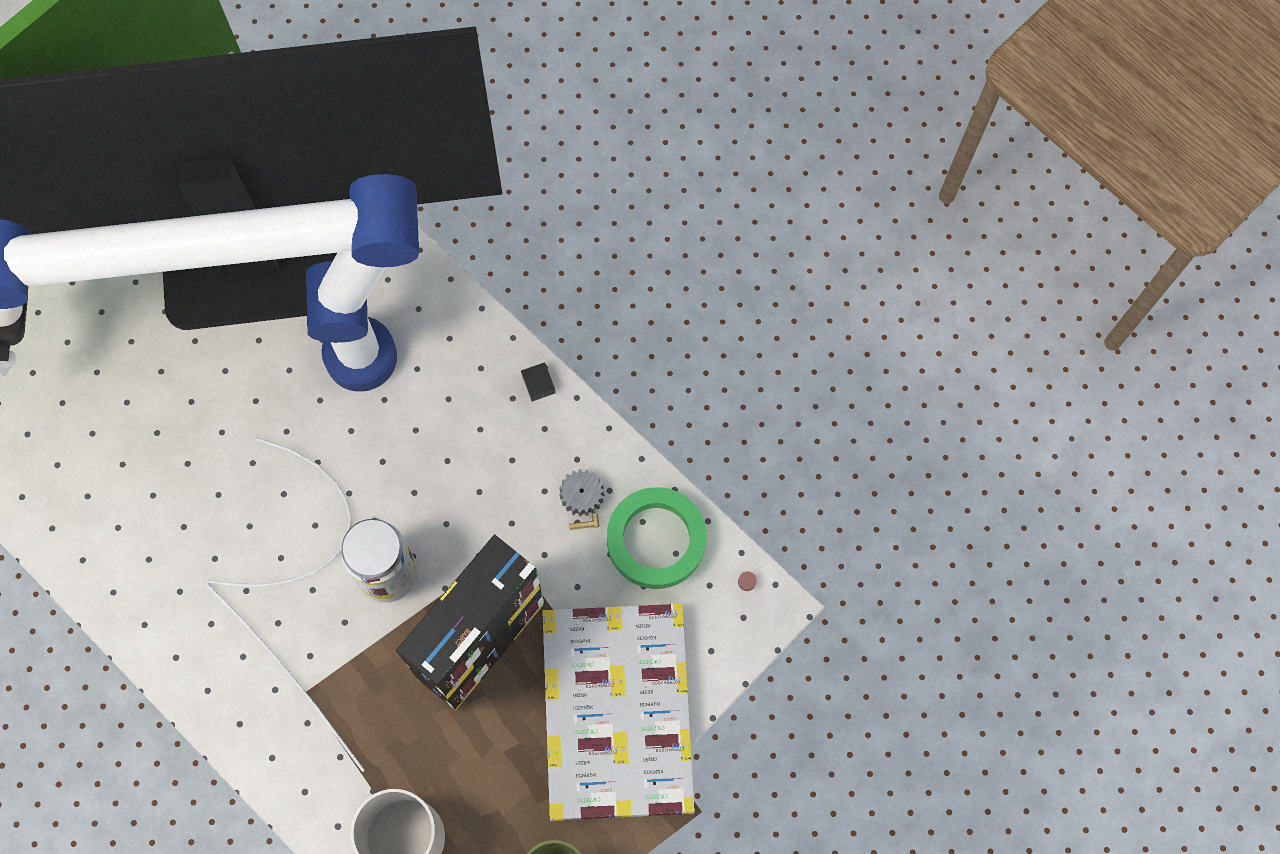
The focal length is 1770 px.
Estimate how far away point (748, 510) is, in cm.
292.6
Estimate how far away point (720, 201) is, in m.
3.081
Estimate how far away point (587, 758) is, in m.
1.933
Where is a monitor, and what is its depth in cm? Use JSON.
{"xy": [245, 148], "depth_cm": 184.4}
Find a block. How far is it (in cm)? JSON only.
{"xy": [538, 381], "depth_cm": 206.4}
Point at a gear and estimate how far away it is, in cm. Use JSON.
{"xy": [581, 492], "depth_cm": 204.2}
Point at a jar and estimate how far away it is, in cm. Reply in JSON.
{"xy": [379, 560], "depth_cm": 188.2}
